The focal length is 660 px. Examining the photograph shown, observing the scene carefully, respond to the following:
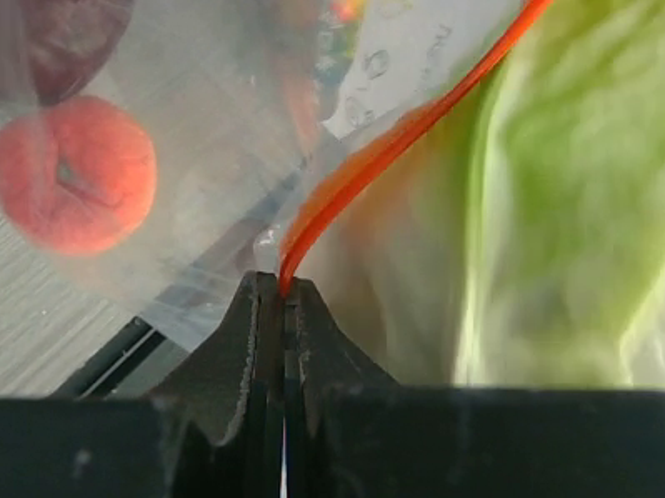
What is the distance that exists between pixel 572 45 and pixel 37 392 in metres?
0.377

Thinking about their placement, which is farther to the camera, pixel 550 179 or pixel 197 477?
pixel 550 179

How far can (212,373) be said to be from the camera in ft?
0.283

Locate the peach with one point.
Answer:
[74,174]

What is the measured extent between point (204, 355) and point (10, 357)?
1.025 feet

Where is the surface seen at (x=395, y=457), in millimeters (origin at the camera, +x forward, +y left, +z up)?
(33, -3, -10)

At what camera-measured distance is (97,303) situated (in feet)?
1.297

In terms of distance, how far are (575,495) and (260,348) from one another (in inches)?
2.69

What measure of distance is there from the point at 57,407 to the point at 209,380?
0.051 meters

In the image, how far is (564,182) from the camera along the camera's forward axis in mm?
93

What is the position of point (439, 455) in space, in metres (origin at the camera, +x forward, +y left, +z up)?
(0.033, -0.005, -0.010)

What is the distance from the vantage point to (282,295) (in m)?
0.124

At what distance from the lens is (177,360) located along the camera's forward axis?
484 mm

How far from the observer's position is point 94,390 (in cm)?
43.6

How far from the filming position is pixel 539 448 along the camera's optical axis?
34 millimetres

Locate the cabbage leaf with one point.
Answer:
[594,165]

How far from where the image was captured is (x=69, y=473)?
3.2 cm
